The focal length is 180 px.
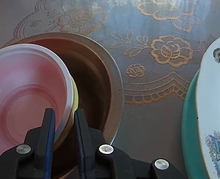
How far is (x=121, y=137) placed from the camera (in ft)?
0.558

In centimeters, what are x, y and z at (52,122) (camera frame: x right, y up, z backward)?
(-3.5, -2.1, -10.7)

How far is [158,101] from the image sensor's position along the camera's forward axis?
0.187 metres

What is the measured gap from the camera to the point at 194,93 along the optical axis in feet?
0.550

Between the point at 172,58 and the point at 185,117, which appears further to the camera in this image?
the point at 172,58

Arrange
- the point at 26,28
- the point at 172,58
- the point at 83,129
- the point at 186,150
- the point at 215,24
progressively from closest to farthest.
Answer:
the point at 83,129
the point at 186,150
the point at 172,58
the point at 215,24
the point at 26,28

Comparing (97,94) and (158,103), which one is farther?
(158,103)

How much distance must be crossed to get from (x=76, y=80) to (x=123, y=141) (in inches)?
2.99

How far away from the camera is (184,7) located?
10.80 inches

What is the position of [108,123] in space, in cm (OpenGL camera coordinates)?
(0.0, -2.3, -12.2)

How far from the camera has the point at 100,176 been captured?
0.245 ft

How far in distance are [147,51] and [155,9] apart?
3.93 inches

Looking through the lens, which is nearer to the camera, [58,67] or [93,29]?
[58,67]

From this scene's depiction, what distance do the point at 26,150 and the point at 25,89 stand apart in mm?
114

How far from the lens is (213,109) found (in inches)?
4.80

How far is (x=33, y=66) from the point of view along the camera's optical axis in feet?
0.534

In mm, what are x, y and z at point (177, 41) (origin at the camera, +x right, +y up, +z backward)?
(94, 60, -231)

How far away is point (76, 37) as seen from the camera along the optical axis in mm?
178

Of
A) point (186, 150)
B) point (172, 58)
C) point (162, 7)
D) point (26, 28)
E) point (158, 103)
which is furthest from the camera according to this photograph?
point (26, 28)

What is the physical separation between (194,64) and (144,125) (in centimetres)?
9.9

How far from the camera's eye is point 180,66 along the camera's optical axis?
20.8 centimetres

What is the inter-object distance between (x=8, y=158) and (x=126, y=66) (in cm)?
17.4

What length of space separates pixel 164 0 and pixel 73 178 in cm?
30.8
